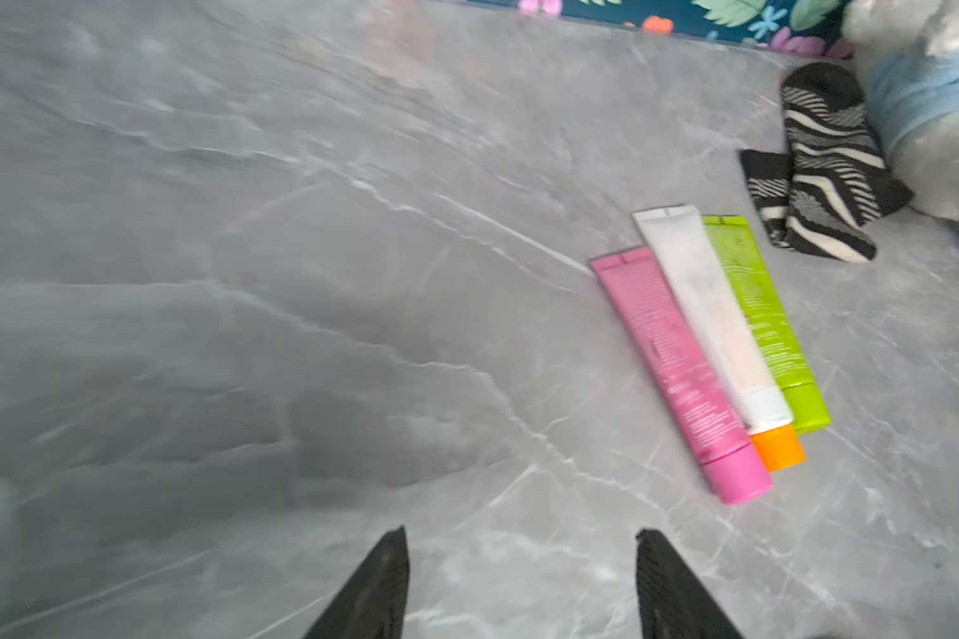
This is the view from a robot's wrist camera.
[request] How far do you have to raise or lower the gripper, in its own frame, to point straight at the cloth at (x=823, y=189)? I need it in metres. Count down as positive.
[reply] -0.014
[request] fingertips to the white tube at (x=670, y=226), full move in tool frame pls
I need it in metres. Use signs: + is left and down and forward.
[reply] (-0.096, -0.002, 0.227)
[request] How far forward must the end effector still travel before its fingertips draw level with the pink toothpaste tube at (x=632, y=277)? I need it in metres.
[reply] 0.187
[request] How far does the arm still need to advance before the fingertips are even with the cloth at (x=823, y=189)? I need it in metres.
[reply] 0.281
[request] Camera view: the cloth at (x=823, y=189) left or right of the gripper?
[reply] right
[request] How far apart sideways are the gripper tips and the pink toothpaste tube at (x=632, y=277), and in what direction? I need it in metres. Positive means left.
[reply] -0.063
